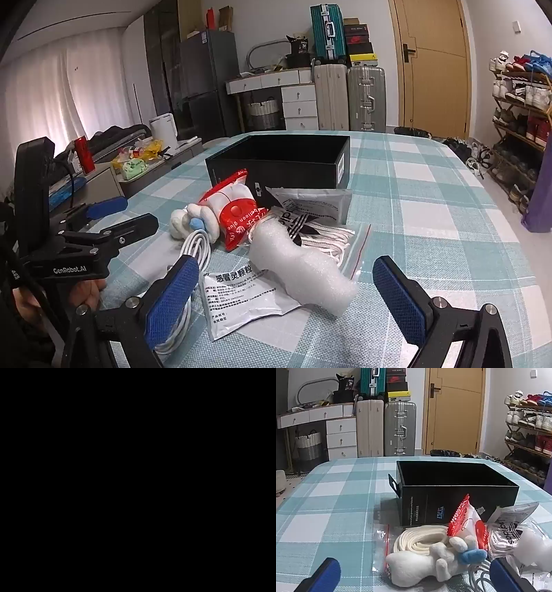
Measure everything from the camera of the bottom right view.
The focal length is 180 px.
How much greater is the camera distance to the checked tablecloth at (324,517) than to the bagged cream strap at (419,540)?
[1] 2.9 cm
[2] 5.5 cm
[2]
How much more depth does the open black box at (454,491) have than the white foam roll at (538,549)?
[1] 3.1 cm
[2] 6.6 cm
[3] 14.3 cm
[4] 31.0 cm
[2]
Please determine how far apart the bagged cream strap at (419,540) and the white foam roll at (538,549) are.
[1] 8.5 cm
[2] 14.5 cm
[2]
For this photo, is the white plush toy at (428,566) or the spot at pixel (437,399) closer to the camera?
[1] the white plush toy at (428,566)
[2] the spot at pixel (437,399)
[1]
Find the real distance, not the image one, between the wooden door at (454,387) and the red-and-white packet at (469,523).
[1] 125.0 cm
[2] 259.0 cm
[2]
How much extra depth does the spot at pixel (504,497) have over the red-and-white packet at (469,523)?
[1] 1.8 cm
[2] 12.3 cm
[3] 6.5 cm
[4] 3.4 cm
[3]
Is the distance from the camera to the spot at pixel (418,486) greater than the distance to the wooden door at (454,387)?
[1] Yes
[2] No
[2]
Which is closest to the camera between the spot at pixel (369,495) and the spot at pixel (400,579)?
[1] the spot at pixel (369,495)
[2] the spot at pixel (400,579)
[2]
